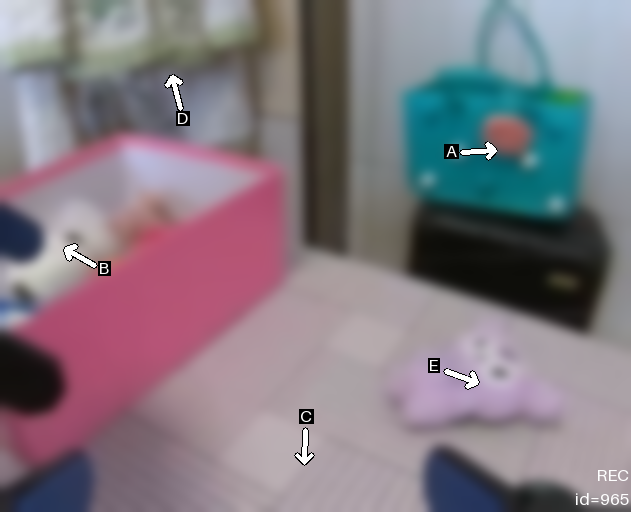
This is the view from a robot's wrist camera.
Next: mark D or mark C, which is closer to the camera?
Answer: mark C
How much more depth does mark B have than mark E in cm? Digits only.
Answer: 5.6
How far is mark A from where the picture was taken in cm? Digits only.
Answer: 86.8
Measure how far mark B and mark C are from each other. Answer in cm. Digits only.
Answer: 24.6
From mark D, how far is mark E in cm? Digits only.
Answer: 116.9
